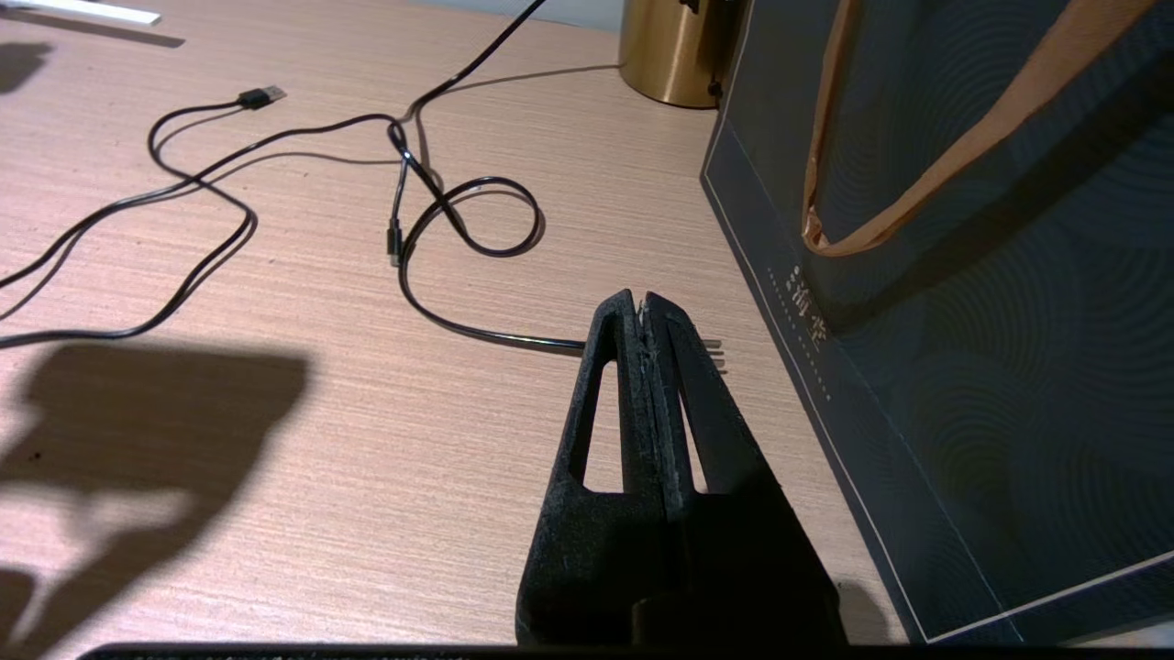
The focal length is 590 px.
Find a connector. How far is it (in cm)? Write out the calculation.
Location: (259, 97)
Endpoints: (239, 104), (282, 91)
Size in the image = sqrt((282 - 239)**2 + (104 - 91)**2) = 45 px
Real size ~ 3.4 cm
Distance = focal length * real size / size in the image = 590 * 3.4 / 45 = 44.6 cm
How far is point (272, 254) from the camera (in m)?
0.371
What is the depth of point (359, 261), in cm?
37.5
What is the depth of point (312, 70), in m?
0.499
